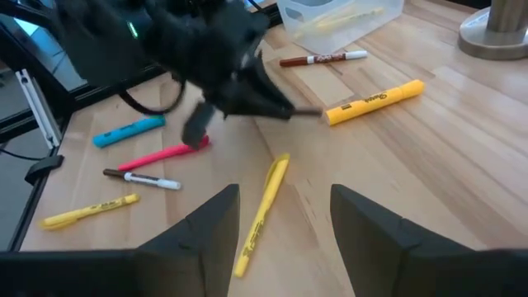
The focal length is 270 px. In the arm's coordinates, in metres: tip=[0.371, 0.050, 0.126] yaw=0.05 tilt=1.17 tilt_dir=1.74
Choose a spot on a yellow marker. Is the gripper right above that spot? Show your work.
Yellow marker: pixel (277, 169)
Where the gripper would land: below the picture
Error right in the picture: about -0.030 m
Error up in the picture: about 0.128 m
Picture right, in the arm's axes = (cos(yaw), sin(yaw)) = (cos(0.05), sin(0.05)) = (0.999, 0.050)
Picture up, in the arm's axes = (-sin(yaw), cos(yaw)) = (-0.050, 0.999)
Move = error right * picture right + error up * picture up = -0.030 * (0.999, 0.050) + 0.128 * (-0.050, 0.999) = (-0.036, 0.126) m
New position = tip + move = (0.371, 0.050) + (-0.036, 0.126) = (0.335, 0.176) m
Length of the move = sqrt((-0.036)^2 + 0.126^2) = 0.131 m
Lined up (within 0.02 m)? 0.131 >= 0.02, so no
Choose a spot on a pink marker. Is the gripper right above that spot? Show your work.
Pink marker: pixel (178, 149)
Where the gripper would land: below the picture
Error right in the picture: about -0.164 m
Error up in the picture: about 0.193 m
Picture right, in the arm's axes = (cos(yaw), sin(yaw)) = (cos(0.05), sin(0.05)) = (0.999, 0.050)
Picture up, in the arm's axes = (-sin(yaw), cos(yaw)) = (-0.050, 0.999)
Move = error right * picture right + error up * picture up = -0.164 * (0.999, 0.050) + 0.193 * (-0.050, 0.999) = (-0.173, 0.185) m
New position = tip + move = (0.371, 0.050) + (-0.173, 0.185) = (0.198, 0.235) m
Length of the move = sqrt((-0.173)^2 + 0.185^2) = 0.253 m
Lined up (within 0.02 m)? 0.253 >= 0.02, so no
